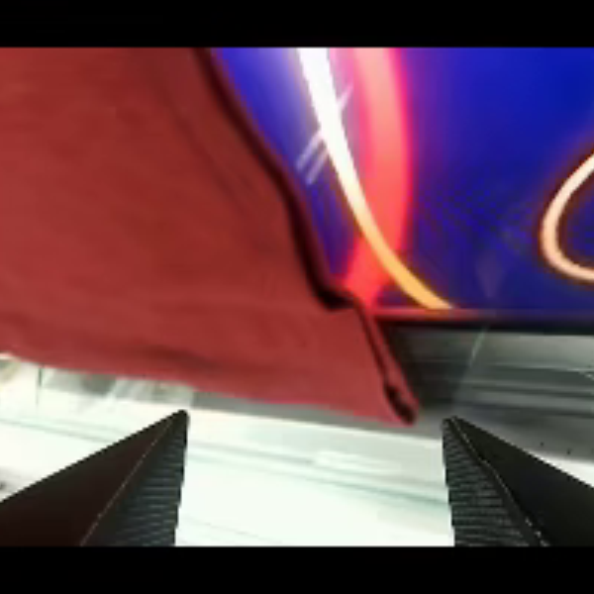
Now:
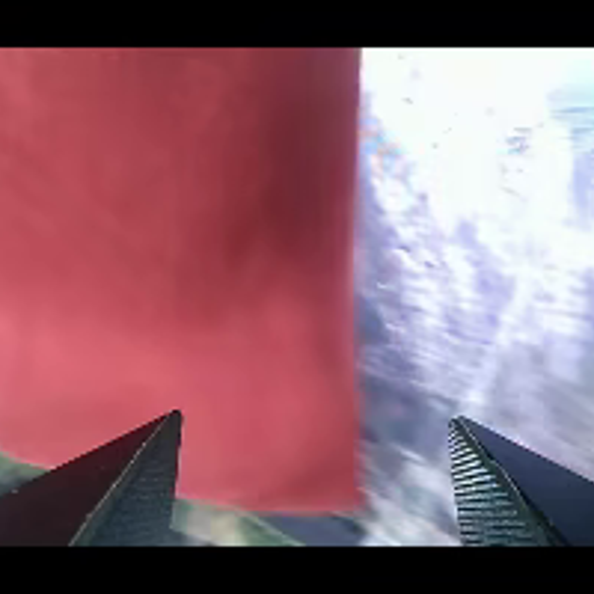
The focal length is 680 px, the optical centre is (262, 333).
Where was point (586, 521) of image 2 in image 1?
on the gripper
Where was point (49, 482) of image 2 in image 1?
on the gripper
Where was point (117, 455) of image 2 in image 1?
on the gripper
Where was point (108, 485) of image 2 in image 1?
on the gripper
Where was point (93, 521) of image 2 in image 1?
on the gripper
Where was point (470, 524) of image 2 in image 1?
on the gripper
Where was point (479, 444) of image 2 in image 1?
on the gripper
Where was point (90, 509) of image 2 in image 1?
on the gripper
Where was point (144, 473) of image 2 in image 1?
on the gripper
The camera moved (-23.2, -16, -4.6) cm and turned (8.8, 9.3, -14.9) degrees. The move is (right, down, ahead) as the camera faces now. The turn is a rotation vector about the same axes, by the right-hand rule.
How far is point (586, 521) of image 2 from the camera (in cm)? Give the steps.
Match in image 1: it moves with the camera, so can't triangulate
Depth ≈ 10.6 cm
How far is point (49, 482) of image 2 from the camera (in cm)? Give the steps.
Match in image 1: it moves with the camera, so can't triangulate
Depth ≈ 12.0 cm
